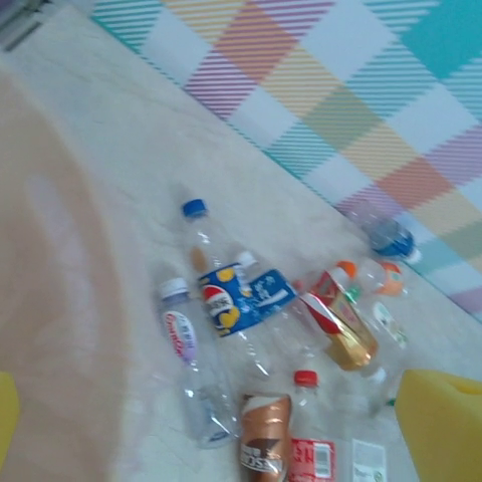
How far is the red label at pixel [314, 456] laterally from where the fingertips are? Maybe 12.5 cm right.
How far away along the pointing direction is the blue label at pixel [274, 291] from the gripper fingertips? About 35.0 cm, forward only.
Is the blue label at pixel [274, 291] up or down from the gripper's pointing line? You'd move down.
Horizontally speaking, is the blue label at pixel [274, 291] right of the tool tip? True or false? true
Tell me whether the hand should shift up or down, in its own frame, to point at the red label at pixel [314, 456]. Move down.
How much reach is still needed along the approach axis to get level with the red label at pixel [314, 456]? It's 22.1 cm.
